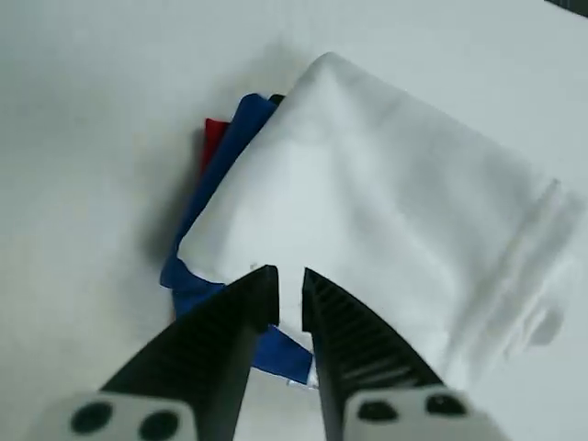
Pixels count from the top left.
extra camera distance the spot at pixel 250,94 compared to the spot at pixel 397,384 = 0.18 m
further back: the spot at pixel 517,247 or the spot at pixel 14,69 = The spot at pixel 517,247
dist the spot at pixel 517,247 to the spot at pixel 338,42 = 0.19 m
